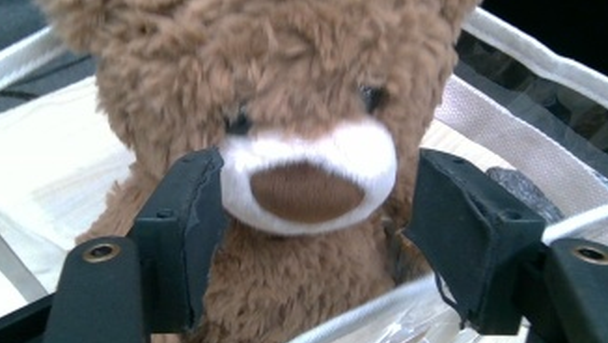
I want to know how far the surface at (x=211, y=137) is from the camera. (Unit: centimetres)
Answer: approx. 14.4 centimetres
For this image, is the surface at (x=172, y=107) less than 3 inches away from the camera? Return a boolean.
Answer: false
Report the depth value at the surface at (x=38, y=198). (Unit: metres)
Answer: approx. 0.313 metres
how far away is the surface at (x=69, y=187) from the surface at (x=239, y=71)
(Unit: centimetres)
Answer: approx. 25.8 centimetres
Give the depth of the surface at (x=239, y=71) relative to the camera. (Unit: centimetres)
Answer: approx. 13.5 centimetres
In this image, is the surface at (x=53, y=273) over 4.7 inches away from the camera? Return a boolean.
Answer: true
